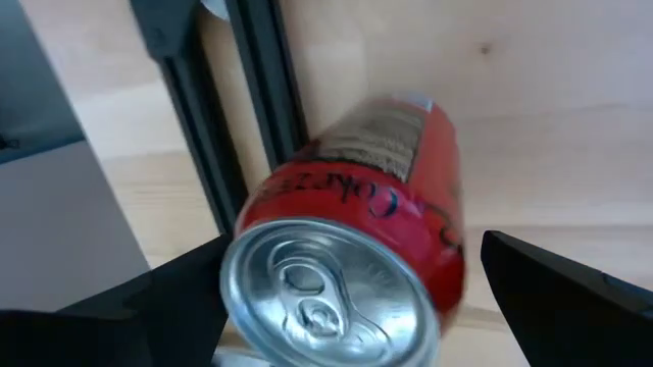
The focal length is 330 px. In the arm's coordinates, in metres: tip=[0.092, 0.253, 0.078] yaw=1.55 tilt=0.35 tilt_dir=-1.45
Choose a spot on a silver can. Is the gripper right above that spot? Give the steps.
Silver can: at (328, 300)
Where the gripper would land: (360, 244)
Offset right in the picture ~ 0.002 m
Offset up in the picture ~ 0.005 m, ignoring height (the point only appears below the landing spot because of the viewpoint)
Picture right, in the arm's axes = (cos(yaw), sin(yaw)) = (cos(1.55), sin(1.55)) = (0.021, 1.000)
Picture up, in the arm's axes = (-sin(yaw), cos(yaw)) = (-1.000, 0.021)
Move = offset right * picture right + offset up * picture up = 0.002 * (0.021, 1.000) + 0.005 * (-1.000, 0.021) = (-0.005, 0.002) m
New position = tip + move = (0.092, 0.253) + (-0.005, 0.002) = (0.087, 0.255) m
Length of the move = sqrt((-0.005)**2 + 0.002**2) = 0.005 m
Lined up (within 0.02 m)? 0.005 < 0.02, so yes
